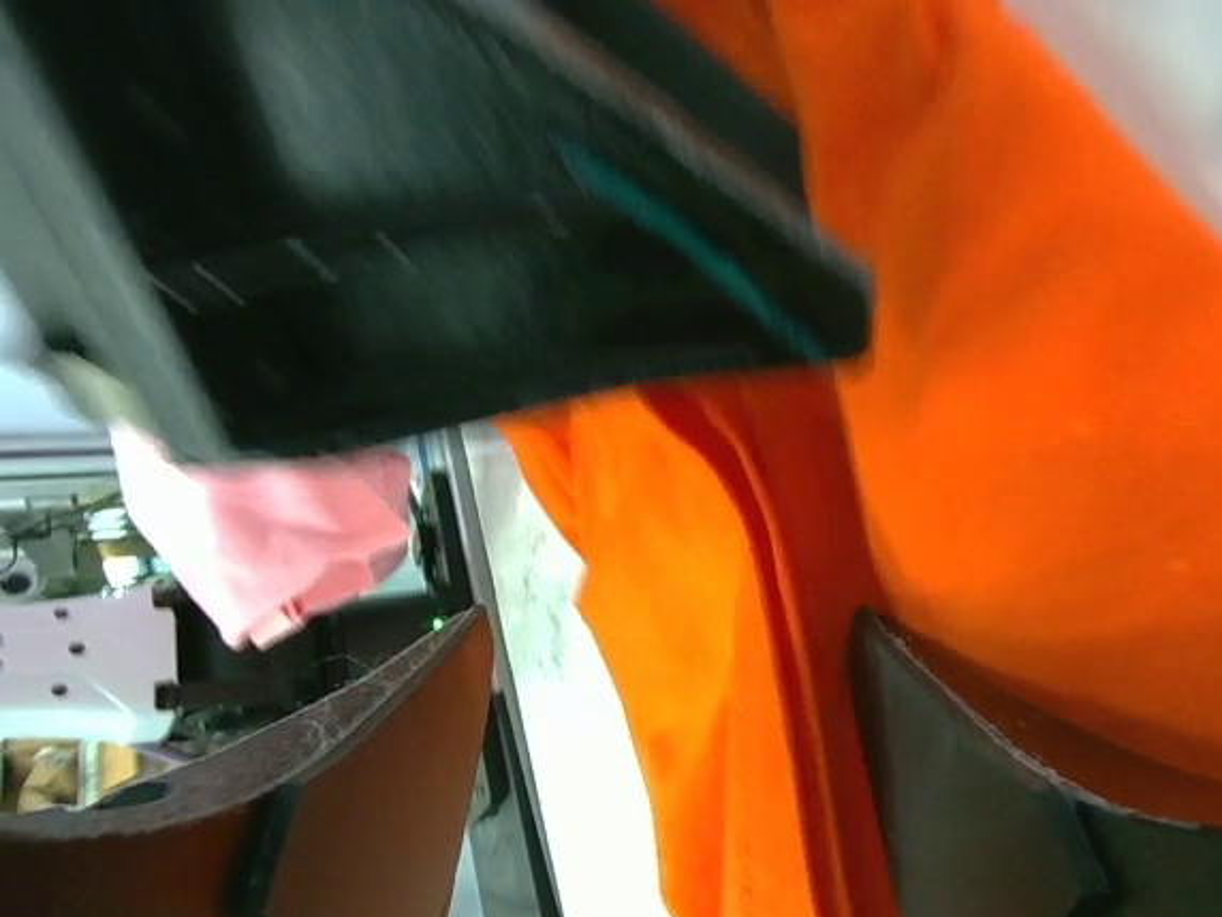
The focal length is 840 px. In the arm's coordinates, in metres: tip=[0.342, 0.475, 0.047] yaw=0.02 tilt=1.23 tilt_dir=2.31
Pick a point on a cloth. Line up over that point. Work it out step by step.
Cloth: pixel (272, 544)
Where the gripper would land: (739, 622)
Gap right in the image ≈ -0.206 m
Gap up in the image ≈ -0.001 m
Image right, in the arm's axes = (cos(yaw), sin(yaw)) = (cos(0.02), sin(0.02)) = (1.000, 0.020)
Image up, in the arm's axes = (-sin(yaw), cos(yaw)) = (-0.020, 1.000)
Move = gap right · image right + gap up · image up = -0.206 · (1.000, 0.020) + (-0.001) · (-0.020, 1.000) = (-0.206, -0.005) m
Target = tip + move = (0.342, 0.475) + (-0.206, -0.005) = (0.136, 0.470) m
Distance to move = √((-0.206)² + (-0.005)²) = 0.206 m
Already lined up (within 0.02 m)? 0.206 ≥ 0.02, so no
